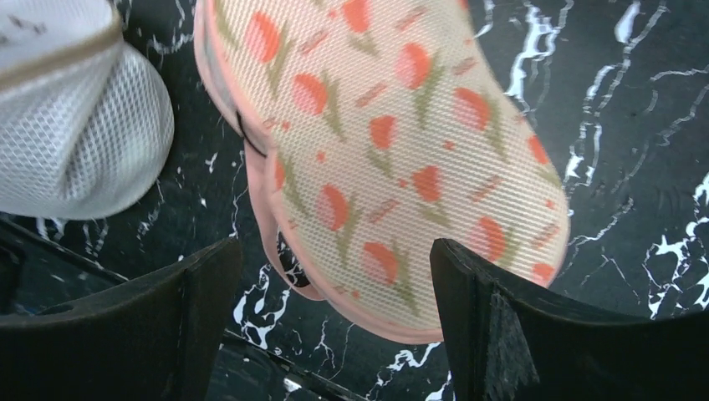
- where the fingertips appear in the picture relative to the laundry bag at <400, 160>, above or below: below
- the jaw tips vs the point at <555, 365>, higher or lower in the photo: higher
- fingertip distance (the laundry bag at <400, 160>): 9.8 cm
